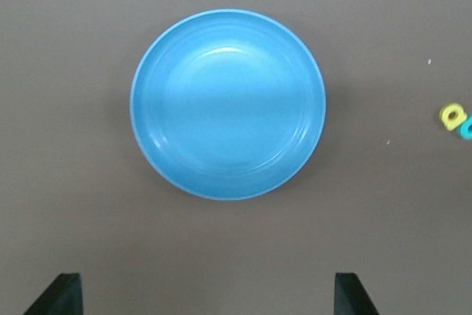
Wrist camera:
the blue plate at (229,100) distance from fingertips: 29.8 cm
